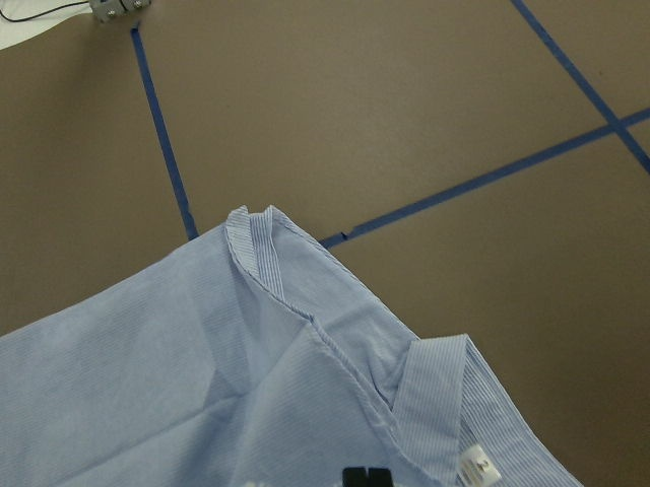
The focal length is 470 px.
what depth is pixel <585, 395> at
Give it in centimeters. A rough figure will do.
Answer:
34 cm
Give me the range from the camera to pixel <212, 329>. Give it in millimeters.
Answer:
389 mm
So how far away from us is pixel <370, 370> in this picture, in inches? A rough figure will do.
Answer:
14 in
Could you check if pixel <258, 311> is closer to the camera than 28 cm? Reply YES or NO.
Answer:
NO
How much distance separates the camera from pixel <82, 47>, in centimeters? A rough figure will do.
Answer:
55 cm
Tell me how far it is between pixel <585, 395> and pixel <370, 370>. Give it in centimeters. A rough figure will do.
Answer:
15 cm
